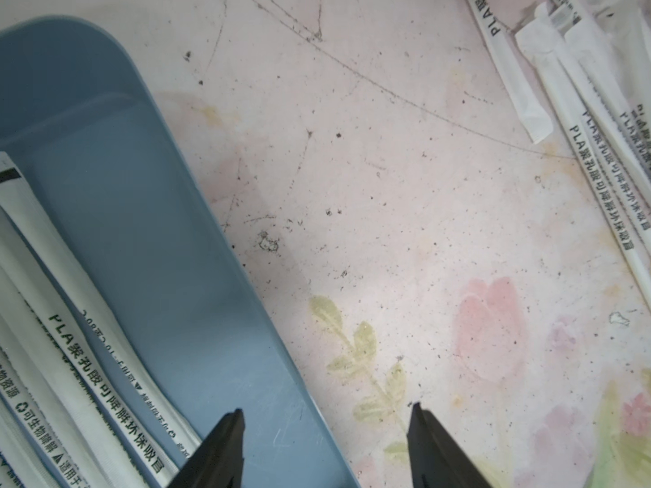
Is it a move to the right to line the TCP up with the shallow blue-grey plastic storage box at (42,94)?
=> nope
How much do I need to move up or down, in my own frame, to center the gripper on the shallow blue-grey plastic storage box in millimetres? Tell me briefly.
=> 90 millimetres up.
The shallow blue-grey plastic storage box — depth in millimetres? Tell me briefly.
=> About 135 millimetres.
